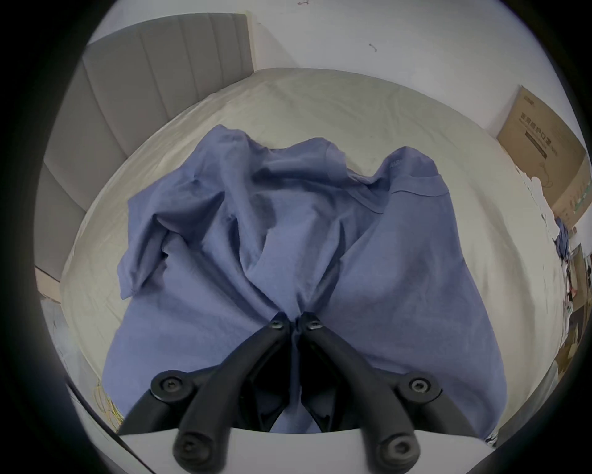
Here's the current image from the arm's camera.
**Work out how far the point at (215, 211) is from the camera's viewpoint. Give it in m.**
The depth is 0.144 m.

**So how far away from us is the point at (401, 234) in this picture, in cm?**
The point at (401, 234) sits about 11.5 cm away.

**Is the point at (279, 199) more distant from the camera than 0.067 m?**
yep

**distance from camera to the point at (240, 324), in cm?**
10.3 cm from the camera.

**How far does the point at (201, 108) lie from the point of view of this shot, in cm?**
It's about 32.4 cm away.

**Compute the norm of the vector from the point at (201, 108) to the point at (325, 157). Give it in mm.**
Around 412 mm.

